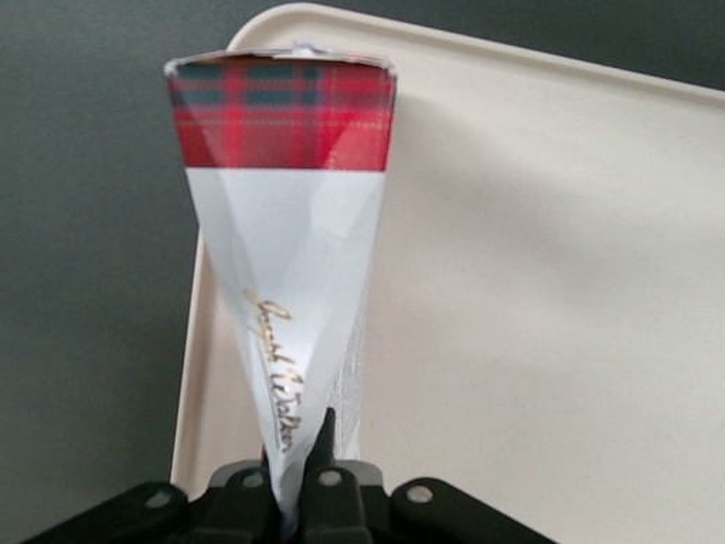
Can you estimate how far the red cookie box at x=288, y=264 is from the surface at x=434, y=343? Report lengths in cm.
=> approx 17.3 centimeters
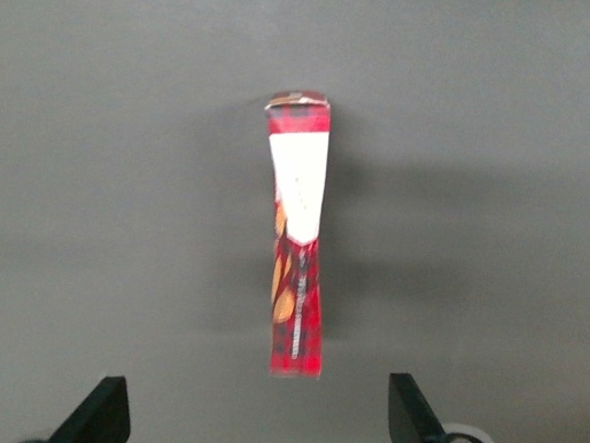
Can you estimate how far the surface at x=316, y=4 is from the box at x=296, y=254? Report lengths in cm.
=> approx 20.3 centimeters
